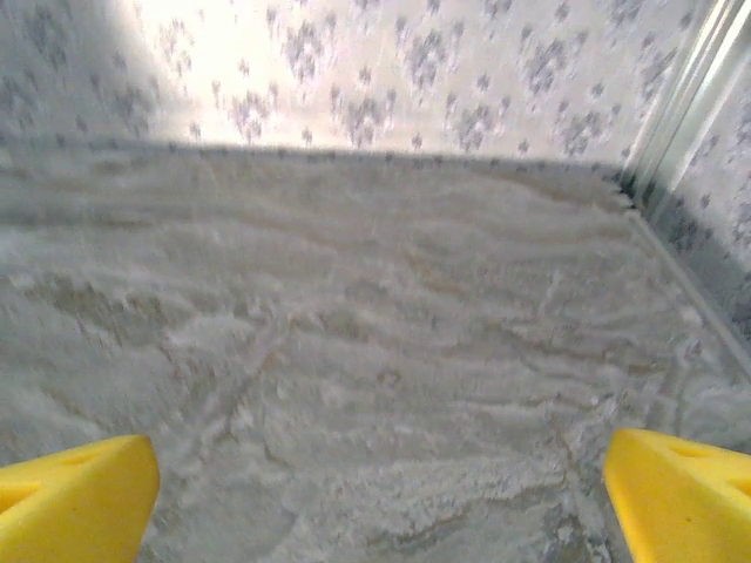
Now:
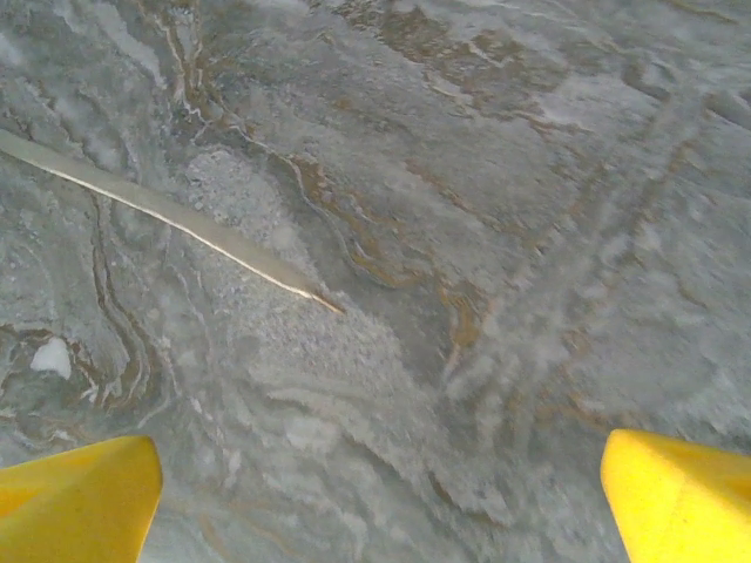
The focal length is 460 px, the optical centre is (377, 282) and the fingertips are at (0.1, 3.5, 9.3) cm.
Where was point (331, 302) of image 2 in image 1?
out of view
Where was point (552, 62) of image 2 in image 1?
[183, 308]
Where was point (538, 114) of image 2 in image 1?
[167, 342]
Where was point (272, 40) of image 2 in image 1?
out of view
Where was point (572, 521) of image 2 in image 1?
out of view
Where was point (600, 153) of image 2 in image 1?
[211, 362]
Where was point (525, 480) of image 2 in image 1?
out of view
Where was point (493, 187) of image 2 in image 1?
[116, 397]
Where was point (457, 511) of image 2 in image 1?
out of view
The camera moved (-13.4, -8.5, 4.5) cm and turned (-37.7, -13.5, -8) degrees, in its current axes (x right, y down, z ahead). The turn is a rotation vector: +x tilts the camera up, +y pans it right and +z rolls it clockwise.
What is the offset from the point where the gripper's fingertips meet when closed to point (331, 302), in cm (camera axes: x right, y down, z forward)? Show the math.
Same point in image 1: out of view, so can't triangulate
Depth by eye ≈ 21.5 cm
Right of the camera = (x - centre x) × depth / focal length = (331 - 377) × 21.5 / 460 = -2.1 cm
Down from the camera = (y - centre y) × depth / focal length = (302 - 282) × 21.5 / 460 = 0.9 cm
From the fingertips = (right, down, depth) - fingertips = (-2.1, 0.9, 21.5) - (0.1, 3.5, 9.3) = (-2.2, -2.6, 12.2) cm
Between the fingers? no
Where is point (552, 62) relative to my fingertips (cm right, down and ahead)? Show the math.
Same point in image 1: (183, 308)
Lens distortion: small
With the camera's turn undone = (183, 308) rotated by (37.7, 13.5, 8) degrees = (298, -49)
Disparity in x = 298 - 552 = -254 px
Pixels from centre = 298 - 377 = -79 px
Depth = (focal length × move right - pixels from centre × move ahead) / disparity = (460 × (-13.4) - (-79) × 4.5) / (-254) = (-6164 - (-355.5)) / (-254) = -5808.5 / (-254) = 22.9 cm
Right of the camera ≈ 8.8 cm
Down from the camera ≈ -11.0 cm
From the fingertips = (right, down, depth) - fingertips = (8.8, -11.0, 22.9) - (0.1, 3.5, 9.3) = (8.7, -14.5, 13.6) cm
Between the fingers? no
